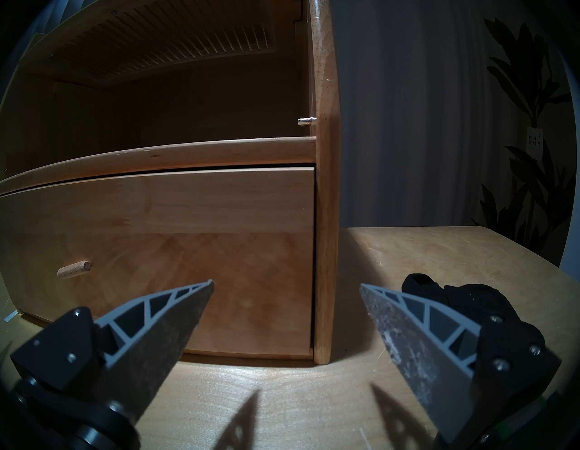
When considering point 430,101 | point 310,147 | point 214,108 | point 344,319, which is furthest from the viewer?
point 430,101

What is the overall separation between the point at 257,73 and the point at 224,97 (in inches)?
3.52

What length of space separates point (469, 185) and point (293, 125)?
984 mm

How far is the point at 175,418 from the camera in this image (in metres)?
0.126

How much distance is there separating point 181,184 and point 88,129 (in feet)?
1.203

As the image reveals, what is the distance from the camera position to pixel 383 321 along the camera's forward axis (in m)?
0.088

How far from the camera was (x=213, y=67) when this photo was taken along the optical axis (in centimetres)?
35.2

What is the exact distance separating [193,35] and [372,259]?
1.322 ft

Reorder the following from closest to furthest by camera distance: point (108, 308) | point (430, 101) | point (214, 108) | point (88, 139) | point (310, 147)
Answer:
point (310, 147)
point (108, 308)
point (88, 139)
point (214, 108)
point (430, 101)

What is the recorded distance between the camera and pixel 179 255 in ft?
0.466

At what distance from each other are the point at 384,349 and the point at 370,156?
896 millimetres

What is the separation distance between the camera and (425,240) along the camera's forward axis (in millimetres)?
408

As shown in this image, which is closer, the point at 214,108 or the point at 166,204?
the point at 166,204

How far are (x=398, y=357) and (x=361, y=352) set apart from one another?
0.124m

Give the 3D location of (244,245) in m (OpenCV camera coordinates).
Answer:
(-0.026, 0.014, 0.135)

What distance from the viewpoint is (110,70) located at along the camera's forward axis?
0.278m

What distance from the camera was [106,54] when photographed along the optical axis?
0.228 meters

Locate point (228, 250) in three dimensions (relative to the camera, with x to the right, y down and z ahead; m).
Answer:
(-0.037, 0.017, 0.138)

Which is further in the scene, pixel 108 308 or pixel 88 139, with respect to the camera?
pixel 88 139

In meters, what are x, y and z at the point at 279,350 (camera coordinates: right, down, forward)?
(-0.006, 0.099, 0.165)

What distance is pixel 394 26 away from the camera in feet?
2.539

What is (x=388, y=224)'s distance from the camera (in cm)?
101.4
